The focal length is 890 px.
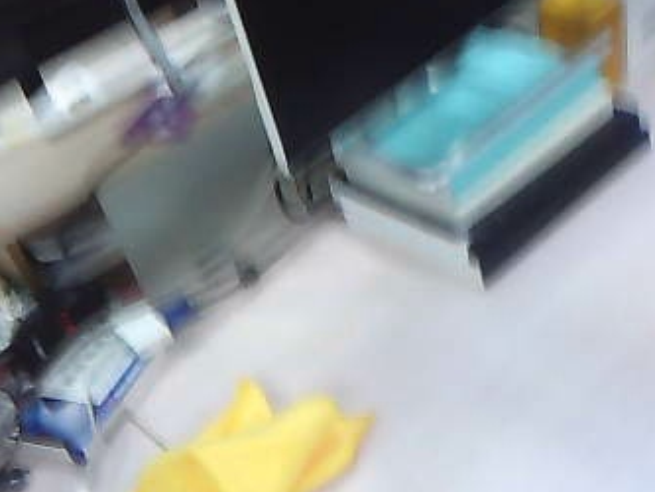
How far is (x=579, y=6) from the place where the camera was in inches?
40.53

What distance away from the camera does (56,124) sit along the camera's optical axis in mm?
1096

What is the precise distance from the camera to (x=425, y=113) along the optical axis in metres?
0.984

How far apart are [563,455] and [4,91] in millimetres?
676

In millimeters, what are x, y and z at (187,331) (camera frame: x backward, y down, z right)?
(-943, 90, -146)

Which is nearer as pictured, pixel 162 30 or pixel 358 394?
pixel 358 394

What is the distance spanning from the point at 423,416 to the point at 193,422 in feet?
0.717

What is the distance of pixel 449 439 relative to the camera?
0.745 metres

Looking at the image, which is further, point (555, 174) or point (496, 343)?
point (555, 174)

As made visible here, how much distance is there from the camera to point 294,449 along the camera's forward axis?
709 millimetres

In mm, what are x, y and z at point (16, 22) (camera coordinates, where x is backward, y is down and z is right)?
(-946, -233, -323)

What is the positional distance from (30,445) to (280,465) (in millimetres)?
278

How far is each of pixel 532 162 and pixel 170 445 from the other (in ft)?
1.509

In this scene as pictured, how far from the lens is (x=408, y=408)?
785 mm

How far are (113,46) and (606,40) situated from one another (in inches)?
22.16

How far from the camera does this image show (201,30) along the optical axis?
120.0 cm

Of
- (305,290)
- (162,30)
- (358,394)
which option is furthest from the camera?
(162,30)

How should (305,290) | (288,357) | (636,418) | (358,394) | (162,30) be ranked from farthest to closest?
(162,30) > (305,290) > (288,357) > (358,394) > (636,418)

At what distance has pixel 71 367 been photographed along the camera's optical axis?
90.6 cm

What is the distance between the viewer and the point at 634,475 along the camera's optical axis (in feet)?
2.213

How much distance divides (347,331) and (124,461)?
0.240m

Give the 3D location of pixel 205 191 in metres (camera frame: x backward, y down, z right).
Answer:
(-0.964, -0.058, -0.131)
